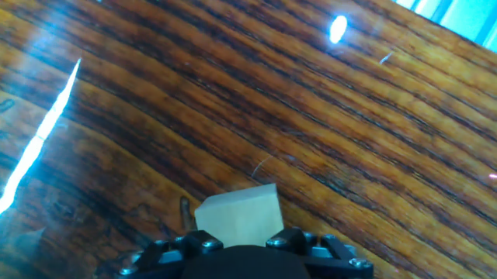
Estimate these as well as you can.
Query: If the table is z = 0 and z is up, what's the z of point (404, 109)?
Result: Approx. 0.0 centimetres.
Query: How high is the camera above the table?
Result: Approx. 29.3 centimetres.
